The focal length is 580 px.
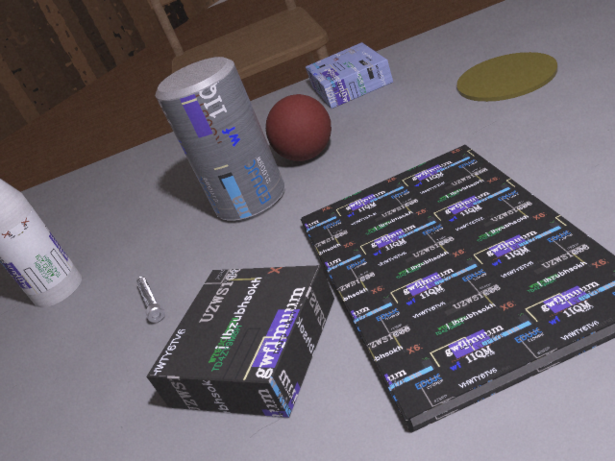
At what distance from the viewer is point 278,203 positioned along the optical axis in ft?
1.635

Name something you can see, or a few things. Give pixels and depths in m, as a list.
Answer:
- can [222,137]: 0.447 m
- coaster [507,77]: 0.534 m
- box [245,341]: 0.326 m

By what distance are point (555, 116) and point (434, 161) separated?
107 millimetres

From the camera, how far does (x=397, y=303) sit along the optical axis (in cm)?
33.7

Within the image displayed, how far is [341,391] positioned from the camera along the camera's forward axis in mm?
314

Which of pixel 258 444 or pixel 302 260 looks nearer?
pixel 258 444

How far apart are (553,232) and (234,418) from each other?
21.2 cm

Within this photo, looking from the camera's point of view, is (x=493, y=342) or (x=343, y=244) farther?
(x=343, y=244)

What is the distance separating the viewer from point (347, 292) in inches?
14.17

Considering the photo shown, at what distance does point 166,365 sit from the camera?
331 mm

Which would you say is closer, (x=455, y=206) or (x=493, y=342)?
(x=493, y=342)

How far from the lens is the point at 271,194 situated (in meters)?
0.487

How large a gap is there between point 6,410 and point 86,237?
20.7 centimetres

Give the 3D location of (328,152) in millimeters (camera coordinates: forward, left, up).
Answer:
(543, -19, 73)

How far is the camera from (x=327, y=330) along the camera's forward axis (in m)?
0.355

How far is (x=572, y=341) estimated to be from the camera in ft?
0.913

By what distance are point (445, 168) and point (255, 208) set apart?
0.157m

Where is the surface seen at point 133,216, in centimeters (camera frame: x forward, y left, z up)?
(57.1, 17.1, 1.4)
